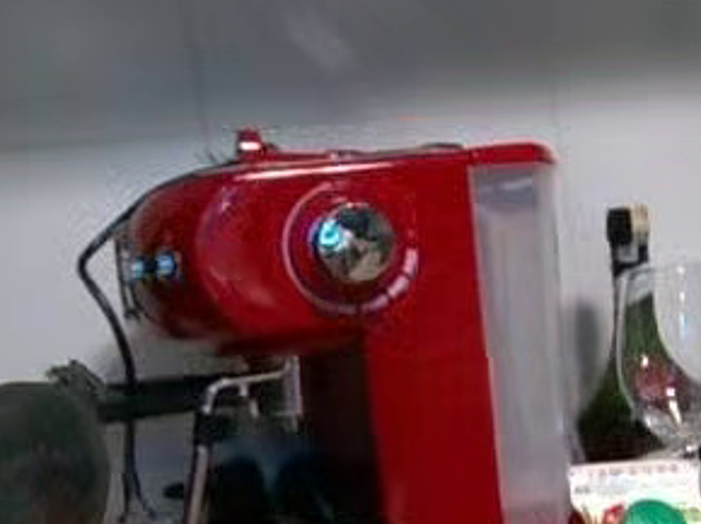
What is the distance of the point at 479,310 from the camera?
1.808 feet

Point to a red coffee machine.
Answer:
(344,421)

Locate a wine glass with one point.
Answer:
[678,361]

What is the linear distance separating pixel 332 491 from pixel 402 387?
144 mm

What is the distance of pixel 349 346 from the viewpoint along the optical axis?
22.00 inches

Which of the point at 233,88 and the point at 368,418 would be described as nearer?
the point at 368,418

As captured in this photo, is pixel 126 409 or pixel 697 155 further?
pixel 697 155

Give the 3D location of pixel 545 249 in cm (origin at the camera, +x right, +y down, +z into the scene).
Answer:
(11.3, -0.6, 57.6)

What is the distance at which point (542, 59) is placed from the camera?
0.832 meters

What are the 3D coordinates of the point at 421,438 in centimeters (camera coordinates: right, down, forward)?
(3.9, 9.9, 54.3)

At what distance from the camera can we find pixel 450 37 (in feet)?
2.686

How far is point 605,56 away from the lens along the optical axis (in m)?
0.842

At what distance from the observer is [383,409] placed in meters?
0.542

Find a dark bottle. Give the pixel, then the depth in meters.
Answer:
[622,329], 0.697 meters

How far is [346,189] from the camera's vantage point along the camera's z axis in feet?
1.755

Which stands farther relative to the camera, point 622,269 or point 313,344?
point 622,269

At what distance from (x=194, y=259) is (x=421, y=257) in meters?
0.123

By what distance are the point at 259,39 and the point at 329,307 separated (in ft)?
1.073

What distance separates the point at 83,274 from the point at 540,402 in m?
0.292

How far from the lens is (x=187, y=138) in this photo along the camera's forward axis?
76.8 centimetres
